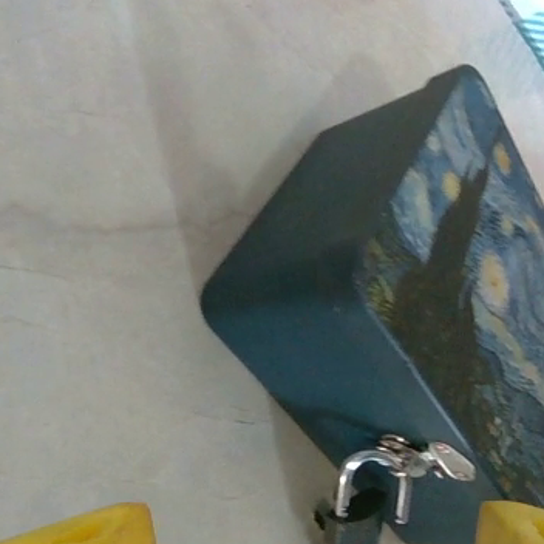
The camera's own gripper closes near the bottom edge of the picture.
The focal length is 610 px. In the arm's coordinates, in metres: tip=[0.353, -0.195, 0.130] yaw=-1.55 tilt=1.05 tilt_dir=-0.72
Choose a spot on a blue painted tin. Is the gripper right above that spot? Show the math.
Blue painted tin: pixel (442, 305)
Spot straight below the gripper: (4, 504)
Gap right in the image ~ 0.096 m
Gap up in the image ~ 0.059 m
Image right, in the arm's axes = (cos(yaw), sin(yaw)) = (cos(-1.55), sin(-1.55)) = (0.021, -1.000)
Image up, in the arm's axes = (-sin(yaw), cos(yaw)) = (1.000, 0.021)
Move = gap right * image right + gap up * image up = 0.096 * (0.021, -1.000) + 0.059 * (1.000, 0.021) = (0.061, -0.095) m
Goal = tip + move = (0.353, -0.195) + (0.061, -0.095) = (0.414, -0.290) m
Length of the move = sqrt(0.061**2 + (-0.095)**2) = 0.113 m
Lined up (within 0.02 m)? 0.113 >= 0.02, so no
